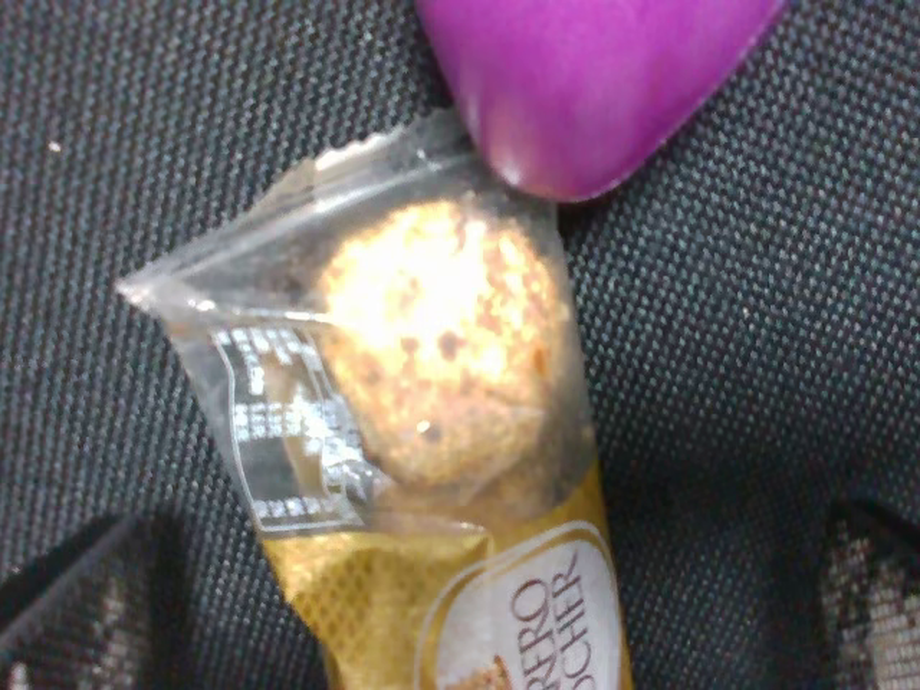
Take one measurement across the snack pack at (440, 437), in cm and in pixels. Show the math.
Physical size ≈ 4.8 cm
Edges: (259, 535), (581, 363)
Size in the image = √((581 − 259)² + (535 − 363)²) = 365 px
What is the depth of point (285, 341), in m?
0.106
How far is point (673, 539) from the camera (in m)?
0.141
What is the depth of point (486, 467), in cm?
10.5
